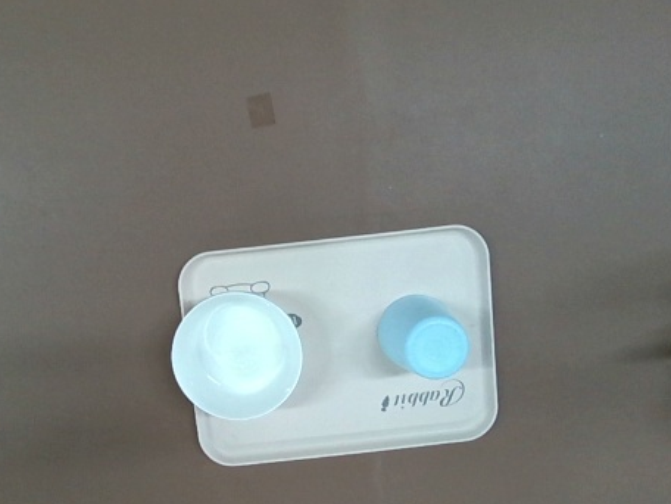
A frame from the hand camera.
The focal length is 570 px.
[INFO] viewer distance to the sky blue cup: 48.7 cm
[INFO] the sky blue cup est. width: 6.2 cm
